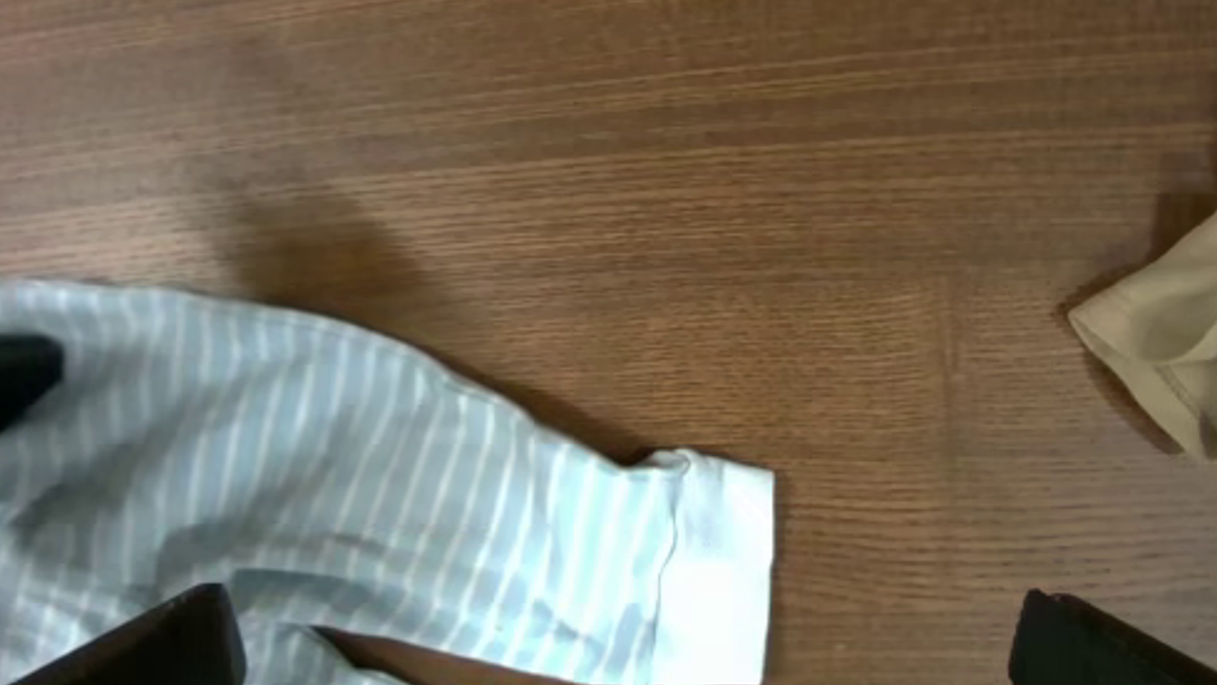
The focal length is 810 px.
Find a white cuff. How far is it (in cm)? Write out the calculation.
Position in the image: (711, 631)
Endpoints: (663, 568), (769, 580)
Apparent size = √((769 - 663)² + (580 - 568)²) = 107 px
True size ≈ 3.3 cm
Depth = focal length × true size / apparent size = 810 × 3.3 / 107 = 25.0 cm
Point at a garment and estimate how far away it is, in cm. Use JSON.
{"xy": [252, 450], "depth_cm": 27.4}
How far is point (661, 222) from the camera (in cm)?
26.0
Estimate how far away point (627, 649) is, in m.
0.26
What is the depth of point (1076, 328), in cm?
24.0
